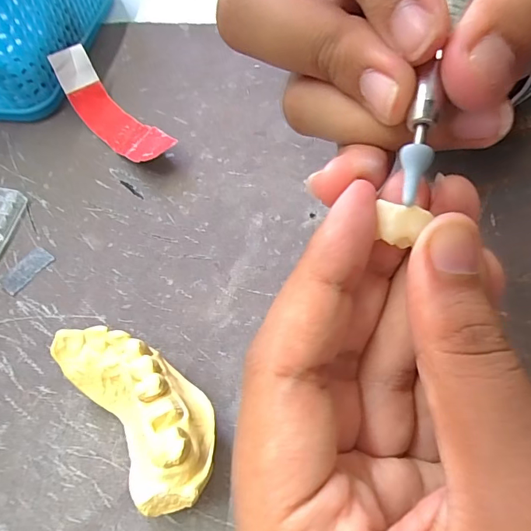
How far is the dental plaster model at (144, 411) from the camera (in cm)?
15.3
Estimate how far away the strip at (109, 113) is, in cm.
22.0
